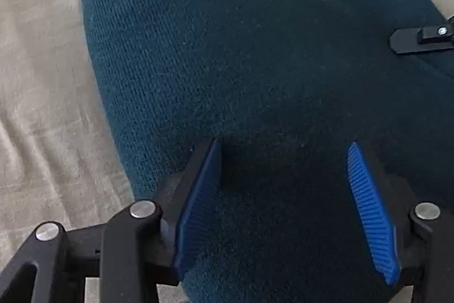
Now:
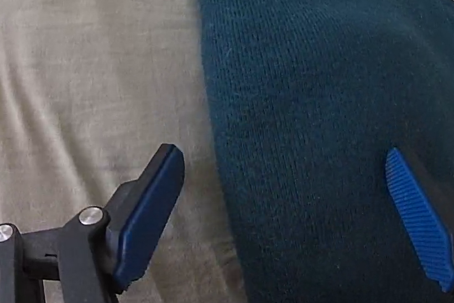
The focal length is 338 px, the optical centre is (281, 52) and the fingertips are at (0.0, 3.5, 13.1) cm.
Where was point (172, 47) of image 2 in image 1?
[70, 42]
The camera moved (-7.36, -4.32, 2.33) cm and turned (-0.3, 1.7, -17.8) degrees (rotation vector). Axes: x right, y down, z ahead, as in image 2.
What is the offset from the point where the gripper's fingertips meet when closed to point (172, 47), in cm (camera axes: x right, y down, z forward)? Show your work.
Same point in image 1: (70, 42)
Lens distortion: too large to triangulate
Depth ≈ 14.5 cm
Right of the camera = (x - centre x) * depth / focal length = (172 - 281) * 14.5 / 338 = -4.7 cm
Down from the camera = (y - centre y) * depth / focal length = (47 - 52) * 14.5 / 338 = -0.2 cm
From the fingertips = (right, down, depth) - fingertips = (-4.7, -0.2, 14.5) - (0.0, 3.5, 13.1) = (-4.7, -3.7, 1.4) cm
Between the fingers? no
